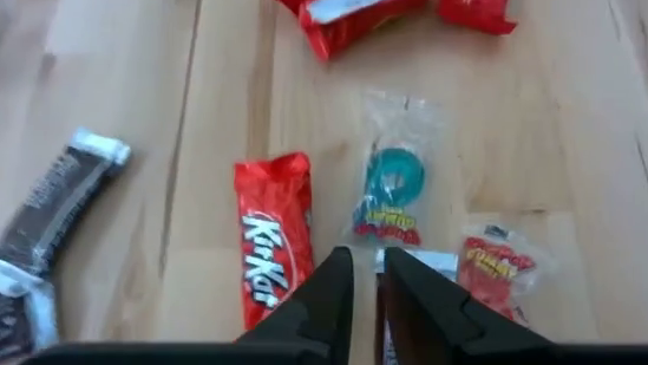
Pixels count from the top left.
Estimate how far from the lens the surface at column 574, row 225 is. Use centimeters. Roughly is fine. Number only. 15
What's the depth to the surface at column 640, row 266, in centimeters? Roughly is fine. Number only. 15
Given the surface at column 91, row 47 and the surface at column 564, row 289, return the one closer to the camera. surface at column 564, row 289
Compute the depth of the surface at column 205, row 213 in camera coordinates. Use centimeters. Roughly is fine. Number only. 17
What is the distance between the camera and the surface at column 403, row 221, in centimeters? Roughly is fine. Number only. 16
